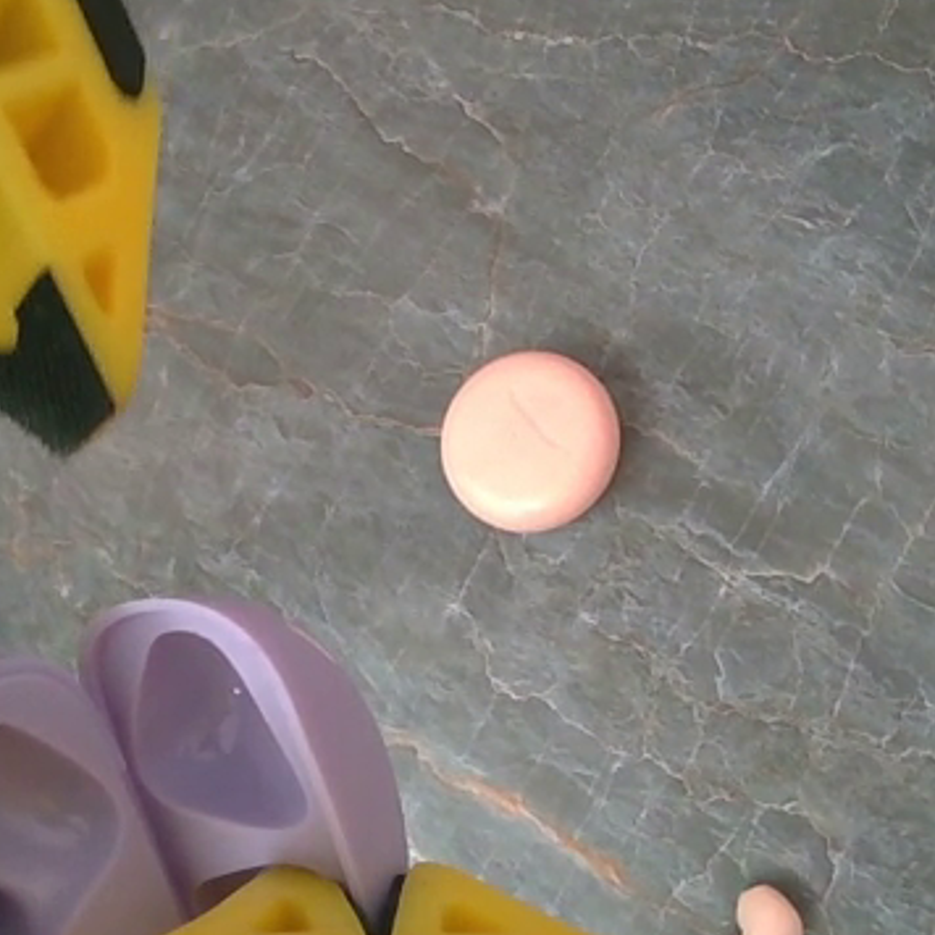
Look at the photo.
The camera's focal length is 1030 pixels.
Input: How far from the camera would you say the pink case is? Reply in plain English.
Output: 273 mm or so.
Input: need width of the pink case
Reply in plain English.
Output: Approximately 48 mm.
